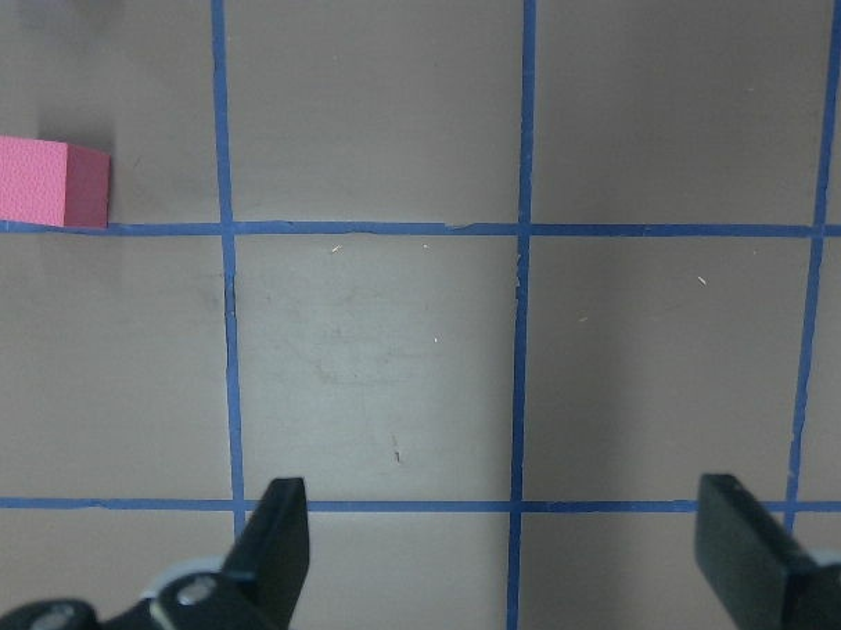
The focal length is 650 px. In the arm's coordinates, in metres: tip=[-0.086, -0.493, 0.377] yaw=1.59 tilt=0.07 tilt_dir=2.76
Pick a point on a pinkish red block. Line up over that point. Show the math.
Pinkish red block: at (53, 183)
Going straight down, the gripper lands at: (466, 314)
Error right in the picture ≈ -0.293 m
Error up in the picture ≈ 0.107 m
Picture right, in the arm's axes = (cos(yaw), sin(yaw)) = (cos(1.59), sin(1.59)) = (-0.019, 1.000)
Picture up, in the arm's axes = (-sin(yaw), cos(yaw)) = (-1.000, -0.019)
Move = error right * picture right + error up * picture up = -0.293 * (-0.019, 1.000) + 0.107 * (-1.000, -0.019) = (-0.101, -0.295) m
New position = tip + move = (-0.086, -0.493) + (-0.101, -0.295) = (-0.187, -0.788) m
Distance to move = sqrt((-0.101)^2 + (-0.295)^2) = 0.312 m
Already lined up (within 0.02 m)? 0.312 >= 0.02, so no
